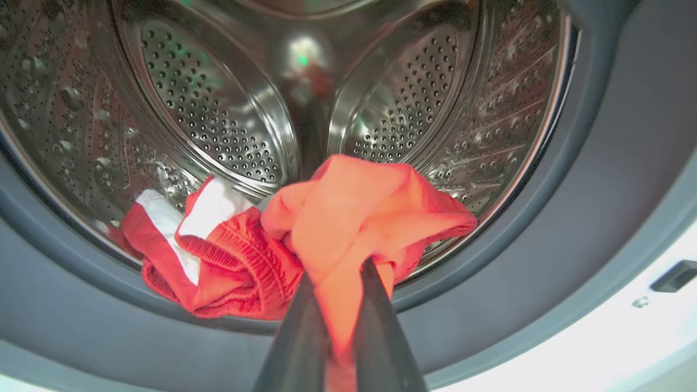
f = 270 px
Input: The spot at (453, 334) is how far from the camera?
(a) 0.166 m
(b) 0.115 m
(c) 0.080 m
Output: a
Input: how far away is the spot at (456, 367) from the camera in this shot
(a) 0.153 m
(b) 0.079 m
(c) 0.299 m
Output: a
